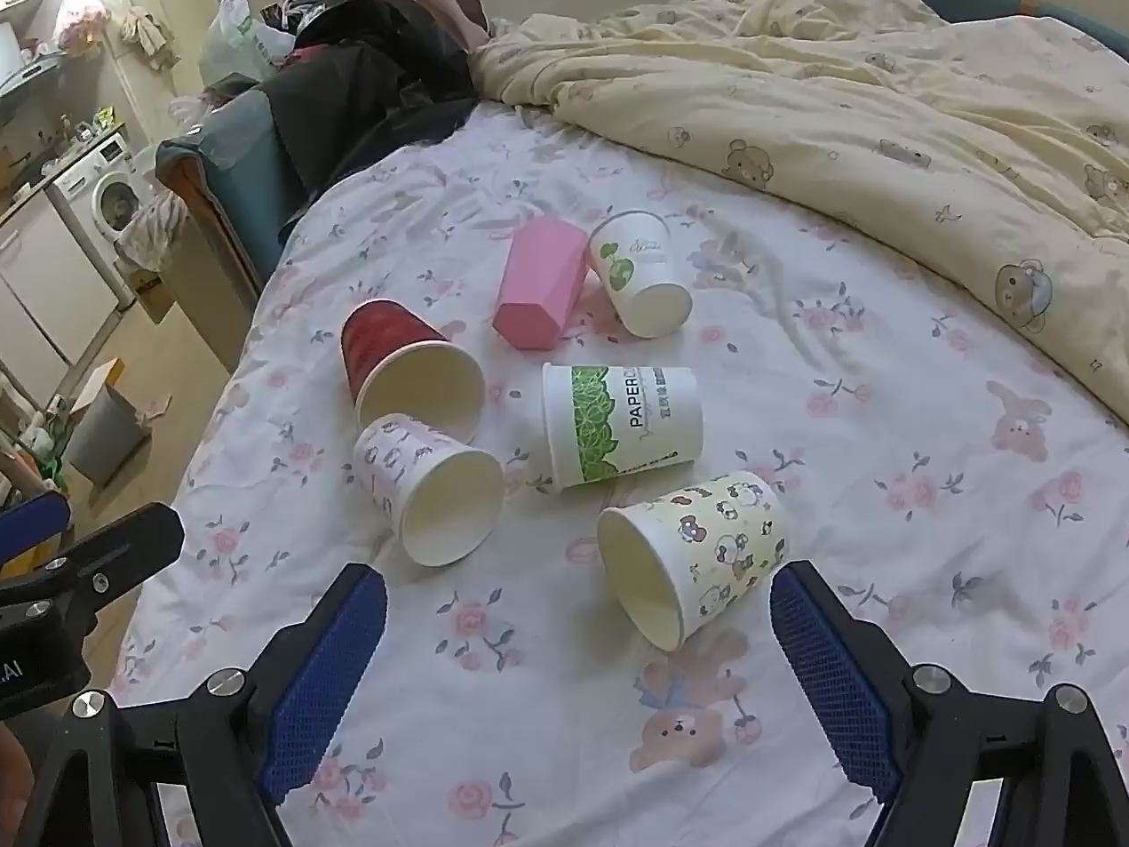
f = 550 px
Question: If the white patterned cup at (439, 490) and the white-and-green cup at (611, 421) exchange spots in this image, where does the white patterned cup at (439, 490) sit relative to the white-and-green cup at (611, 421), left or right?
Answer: Right.

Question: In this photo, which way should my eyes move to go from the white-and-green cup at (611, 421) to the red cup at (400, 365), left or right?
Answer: Left.

